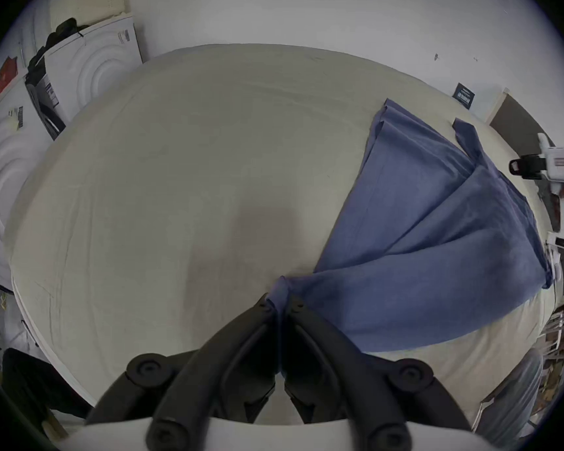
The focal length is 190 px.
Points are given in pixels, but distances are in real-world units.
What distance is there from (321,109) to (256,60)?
33.5cm

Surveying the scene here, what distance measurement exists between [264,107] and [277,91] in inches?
2.63

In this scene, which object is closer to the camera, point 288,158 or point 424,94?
point 288,158

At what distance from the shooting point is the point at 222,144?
0.187 metres

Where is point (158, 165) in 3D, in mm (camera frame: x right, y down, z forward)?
(-142, -68, 175)

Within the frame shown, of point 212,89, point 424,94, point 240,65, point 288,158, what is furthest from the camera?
point 424,94

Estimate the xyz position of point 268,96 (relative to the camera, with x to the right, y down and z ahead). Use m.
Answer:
(-0.022, -0.202, 0.245)

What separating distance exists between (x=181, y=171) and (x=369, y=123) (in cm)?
26.0

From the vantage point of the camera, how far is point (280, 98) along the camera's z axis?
0.799 feet

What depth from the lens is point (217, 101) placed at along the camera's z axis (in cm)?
23.6

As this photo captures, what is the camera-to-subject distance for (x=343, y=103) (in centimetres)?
25.1

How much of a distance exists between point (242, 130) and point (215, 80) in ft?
0.732

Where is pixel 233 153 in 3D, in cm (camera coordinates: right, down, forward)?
(-5.1, -7.5, 18.1)

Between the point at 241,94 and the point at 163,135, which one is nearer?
the point at 163,135

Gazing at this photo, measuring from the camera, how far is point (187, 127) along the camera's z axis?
0.661 feet

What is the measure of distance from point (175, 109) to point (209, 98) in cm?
5.9

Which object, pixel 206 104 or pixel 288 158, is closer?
pixel 288 158

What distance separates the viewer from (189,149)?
183mm

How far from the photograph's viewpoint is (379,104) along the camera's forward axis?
272 mm

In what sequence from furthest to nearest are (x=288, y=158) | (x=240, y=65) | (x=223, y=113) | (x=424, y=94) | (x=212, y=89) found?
(x=424, y=94) > (x=240, y=65) > (x=212, y=89) > (x=223, y=113) > (x=288, y=158)

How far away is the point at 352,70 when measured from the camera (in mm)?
392

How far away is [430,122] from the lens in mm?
279

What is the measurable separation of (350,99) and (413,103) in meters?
0.237
